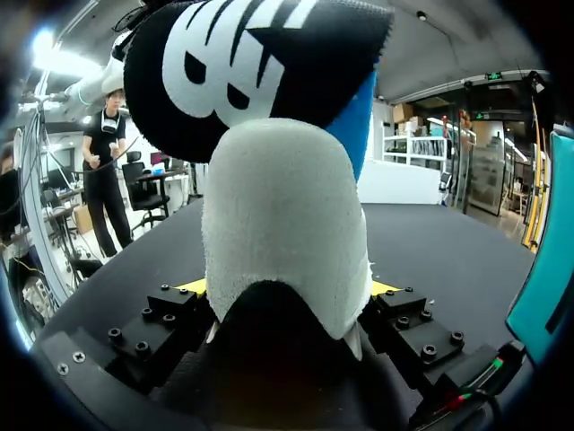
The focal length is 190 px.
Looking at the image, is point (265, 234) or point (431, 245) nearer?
point (265, 234)

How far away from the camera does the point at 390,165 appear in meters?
0.397

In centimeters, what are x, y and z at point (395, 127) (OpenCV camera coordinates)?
(291.6, -232.7, 424.4)

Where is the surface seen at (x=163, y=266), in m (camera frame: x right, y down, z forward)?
(-0.136, 0.059, 0.169)

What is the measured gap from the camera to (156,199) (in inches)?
75.24

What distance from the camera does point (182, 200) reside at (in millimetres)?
2176

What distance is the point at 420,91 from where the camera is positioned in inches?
113.54

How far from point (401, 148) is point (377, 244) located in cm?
483.6

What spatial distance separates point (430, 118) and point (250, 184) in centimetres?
537.7

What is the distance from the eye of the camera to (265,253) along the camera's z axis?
0.061 m

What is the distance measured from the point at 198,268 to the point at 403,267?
214mm

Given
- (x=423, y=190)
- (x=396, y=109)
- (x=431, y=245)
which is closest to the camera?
(x=431, y=245)

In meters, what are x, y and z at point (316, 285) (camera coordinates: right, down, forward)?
(0.010, 0.026, 0.062)

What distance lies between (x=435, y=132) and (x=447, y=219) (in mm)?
3462

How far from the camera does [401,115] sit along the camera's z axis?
3.642 m

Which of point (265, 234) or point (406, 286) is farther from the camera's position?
point (406, 286)

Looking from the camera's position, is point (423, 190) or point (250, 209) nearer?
point (250, 209)

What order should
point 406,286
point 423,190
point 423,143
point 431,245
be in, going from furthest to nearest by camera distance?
point 423,143 > point 423,190 > point 431,245 > point 406,286

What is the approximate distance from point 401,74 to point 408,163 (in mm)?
2116

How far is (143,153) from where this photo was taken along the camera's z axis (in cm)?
386.4

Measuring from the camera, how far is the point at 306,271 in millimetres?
62

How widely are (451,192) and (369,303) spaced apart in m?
3.508

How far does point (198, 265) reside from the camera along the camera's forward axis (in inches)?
7.03
